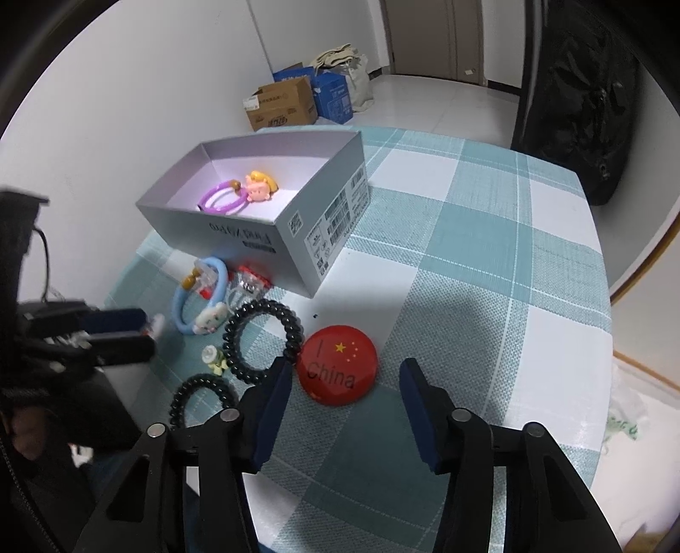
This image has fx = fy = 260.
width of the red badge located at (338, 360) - 4.2 cm
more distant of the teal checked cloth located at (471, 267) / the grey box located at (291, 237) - The teal checked cloth
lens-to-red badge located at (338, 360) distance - 12.9 cm
